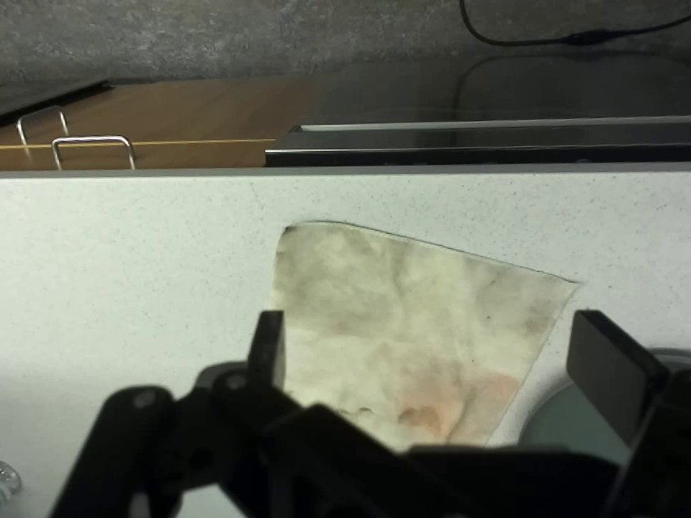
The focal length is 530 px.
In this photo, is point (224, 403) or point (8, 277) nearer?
point (224, 403)

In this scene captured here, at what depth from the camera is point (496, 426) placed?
0.605 metres

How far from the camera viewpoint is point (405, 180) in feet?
1.609

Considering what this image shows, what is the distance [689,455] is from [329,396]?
1.813 feet

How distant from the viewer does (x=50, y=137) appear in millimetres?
779

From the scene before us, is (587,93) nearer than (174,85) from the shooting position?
Yes

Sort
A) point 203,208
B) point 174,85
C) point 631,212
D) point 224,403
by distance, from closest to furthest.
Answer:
point 224,403
point 631,212
point 203,208
point 174,85

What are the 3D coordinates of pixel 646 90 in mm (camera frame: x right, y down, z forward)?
(407, -229, 735)

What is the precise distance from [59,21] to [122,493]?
5.006 feet

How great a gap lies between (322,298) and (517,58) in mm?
807

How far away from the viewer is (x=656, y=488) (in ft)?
0.256

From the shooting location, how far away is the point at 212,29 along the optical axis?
1261 millimetres

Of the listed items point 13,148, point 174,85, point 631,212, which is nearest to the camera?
point 631,212

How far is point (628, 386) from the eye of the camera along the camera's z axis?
13.2cm

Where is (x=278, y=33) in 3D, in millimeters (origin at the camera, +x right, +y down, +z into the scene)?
(-159, -536, 1249)

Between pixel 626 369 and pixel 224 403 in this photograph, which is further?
pixel 626 369

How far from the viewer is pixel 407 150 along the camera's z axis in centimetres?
53.6

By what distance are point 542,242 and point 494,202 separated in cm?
6.1

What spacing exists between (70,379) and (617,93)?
813 mm

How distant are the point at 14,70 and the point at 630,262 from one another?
1520mm

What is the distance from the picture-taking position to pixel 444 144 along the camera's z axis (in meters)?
0.540

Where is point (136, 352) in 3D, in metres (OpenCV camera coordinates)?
(-0.253, 0.113, 0.628)

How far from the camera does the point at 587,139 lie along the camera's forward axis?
0.530 metres
